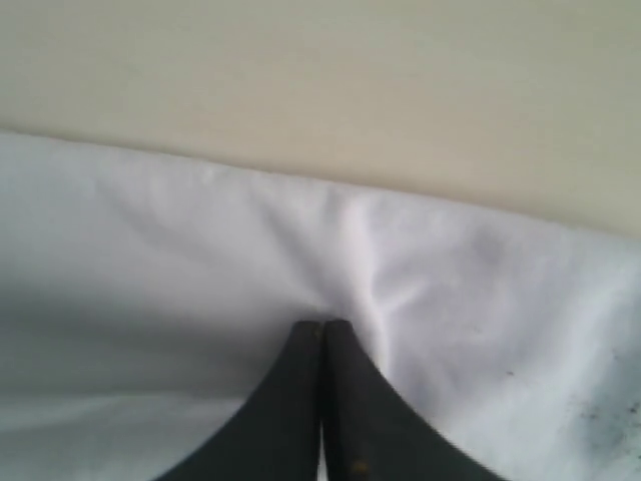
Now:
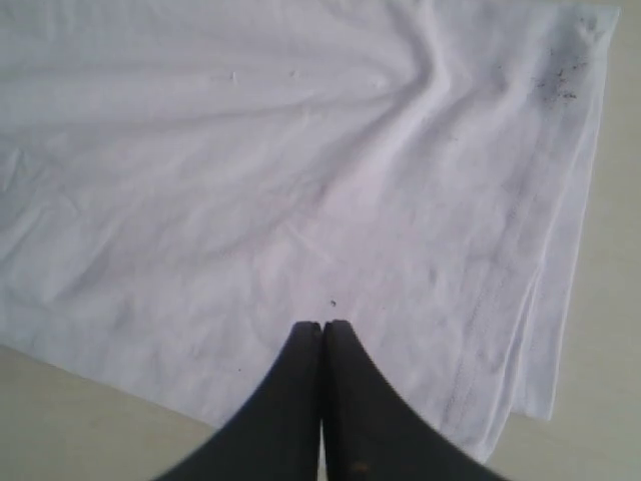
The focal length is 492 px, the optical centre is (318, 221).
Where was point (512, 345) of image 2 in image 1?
out of view
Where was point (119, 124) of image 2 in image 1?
out of view
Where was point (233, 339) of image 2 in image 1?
out of view
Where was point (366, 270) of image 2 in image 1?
out of view
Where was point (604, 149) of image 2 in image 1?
out of view
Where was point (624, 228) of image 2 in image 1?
out of view
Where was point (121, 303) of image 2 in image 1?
out of view
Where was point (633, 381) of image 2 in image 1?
out of view
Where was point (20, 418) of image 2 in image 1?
out of view
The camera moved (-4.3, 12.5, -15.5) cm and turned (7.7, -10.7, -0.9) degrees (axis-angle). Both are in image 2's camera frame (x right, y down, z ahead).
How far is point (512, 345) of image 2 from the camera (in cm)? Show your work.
Same point in image 1: out of view, so can't triangulate
Depth: about 25.5 cm
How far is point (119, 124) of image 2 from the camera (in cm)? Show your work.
Same point in image 1: out of view, so can't triangulate
Depth: about 29.6 cm
